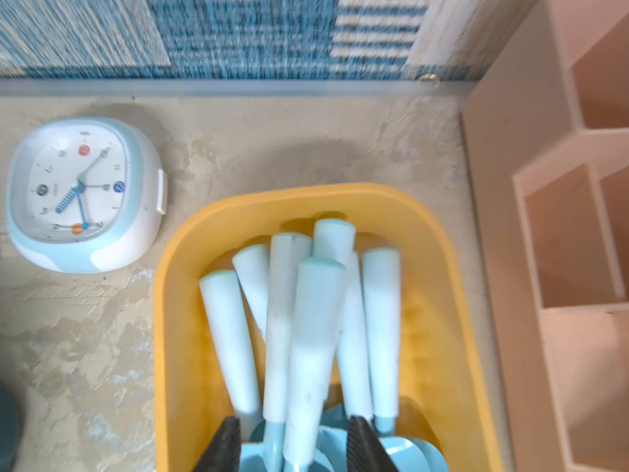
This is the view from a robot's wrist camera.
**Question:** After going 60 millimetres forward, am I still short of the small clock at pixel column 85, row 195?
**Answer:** yes

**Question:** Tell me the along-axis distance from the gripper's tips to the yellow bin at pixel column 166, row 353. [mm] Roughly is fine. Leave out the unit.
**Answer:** 60

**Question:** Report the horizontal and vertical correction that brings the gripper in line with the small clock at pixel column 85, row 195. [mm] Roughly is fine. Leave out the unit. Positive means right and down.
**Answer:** [-146, -36]

